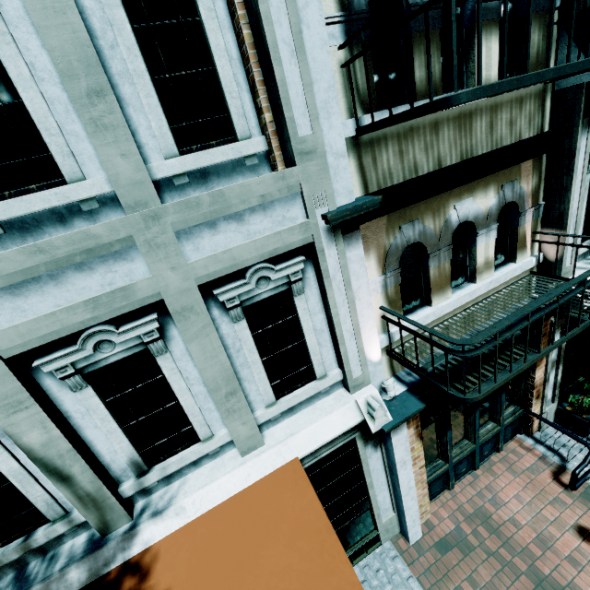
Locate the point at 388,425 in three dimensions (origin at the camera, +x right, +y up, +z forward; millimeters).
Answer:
(1241, -1731, 3914)

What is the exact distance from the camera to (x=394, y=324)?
3977mm

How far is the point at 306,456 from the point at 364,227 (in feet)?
10.1

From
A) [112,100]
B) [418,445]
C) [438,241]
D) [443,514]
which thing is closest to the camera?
[112,100]

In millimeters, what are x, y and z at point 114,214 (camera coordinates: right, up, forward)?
(-1723, 771, 2820)

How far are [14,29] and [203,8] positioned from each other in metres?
1.47

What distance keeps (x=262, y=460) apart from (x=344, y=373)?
4.86ft

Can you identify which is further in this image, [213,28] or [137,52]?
[213,28]

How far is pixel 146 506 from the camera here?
11.1 ft

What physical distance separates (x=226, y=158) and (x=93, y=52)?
4.02 ft

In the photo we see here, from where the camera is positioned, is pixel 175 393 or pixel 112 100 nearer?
pixel 112 100

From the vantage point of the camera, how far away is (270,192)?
2.88 meters

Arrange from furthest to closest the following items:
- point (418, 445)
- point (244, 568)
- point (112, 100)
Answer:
point (418, 445) > point (244, 568) > point (112, 100)

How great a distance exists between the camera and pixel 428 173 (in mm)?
3742

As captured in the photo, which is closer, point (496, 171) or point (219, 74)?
point (219, 74)

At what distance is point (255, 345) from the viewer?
11.4ft

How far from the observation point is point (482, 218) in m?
4.46

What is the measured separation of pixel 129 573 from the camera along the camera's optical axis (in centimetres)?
303

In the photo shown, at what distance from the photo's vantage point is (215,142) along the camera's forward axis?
2.99 m

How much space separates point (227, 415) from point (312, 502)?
4.54 ft

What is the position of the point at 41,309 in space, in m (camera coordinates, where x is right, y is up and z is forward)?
(-2.09, -0.12, 2.43)

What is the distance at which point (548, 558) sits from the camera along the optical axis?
4867mm

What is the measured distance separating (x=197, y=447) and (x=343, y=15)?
4.82m
